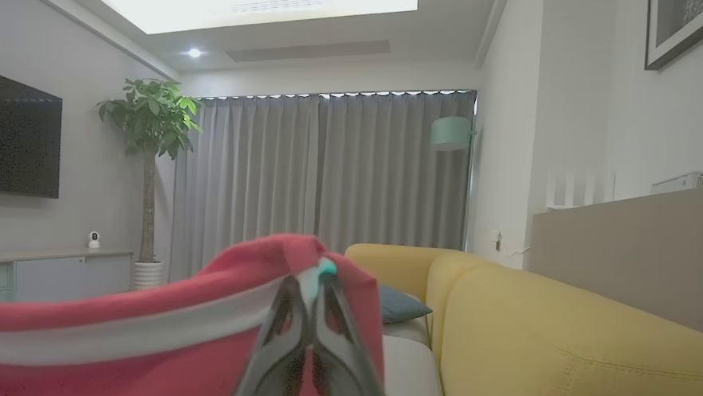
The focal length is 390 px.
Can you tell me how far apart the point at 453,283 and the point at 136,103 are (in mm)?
3007

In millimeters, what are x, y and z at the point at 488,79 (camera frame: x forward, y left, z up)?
(3240, -1021, 878)

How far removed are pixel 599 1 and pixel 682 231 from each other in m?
1.421

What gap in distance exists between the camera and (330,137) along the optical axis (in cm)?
396.5

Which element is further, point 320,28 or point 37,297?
point 320,28

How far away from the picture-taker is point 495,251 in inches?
90.51

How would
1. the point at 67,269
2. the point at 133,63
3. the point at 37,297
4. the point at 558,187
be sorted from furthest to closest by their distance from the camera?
the point at 133,63 → the point at 67,269 → the point at 37,297 → the point at 558,187

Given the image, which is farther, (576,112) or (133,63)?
(133,63)

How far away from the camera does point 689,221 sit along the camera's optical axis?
730mm

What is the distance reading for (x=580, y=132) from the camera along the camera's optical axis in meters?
1.749

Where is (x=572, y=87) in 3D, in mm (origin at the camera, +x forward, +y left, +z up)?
(1782, -903, 445)

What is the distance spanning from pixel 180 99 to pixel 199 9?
74.6 centimetres

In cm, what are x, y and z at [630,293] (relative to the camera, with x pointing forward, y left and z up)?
(88.2, -60.1, -20.9)

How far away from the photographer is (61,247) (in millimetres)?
2660

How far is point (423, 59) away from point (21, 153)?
333.1 cm

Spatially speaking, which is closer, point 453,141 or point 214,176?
point 453,141

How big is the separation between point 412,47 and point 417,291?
2169 millimetres

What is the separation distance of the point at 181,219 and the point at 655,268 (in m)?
4.116

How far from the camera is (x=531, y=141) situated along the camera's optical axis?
1.816 meters

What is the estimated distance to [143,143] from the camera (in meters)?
3.388

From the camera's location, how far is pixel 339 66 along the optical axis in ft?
13.066

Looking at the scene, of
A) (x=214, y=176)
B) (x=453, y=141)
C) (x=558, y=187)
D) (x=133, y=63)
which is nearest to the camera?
(x=558, y=187)

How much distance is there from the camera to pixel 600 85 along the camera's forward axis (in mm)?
1763
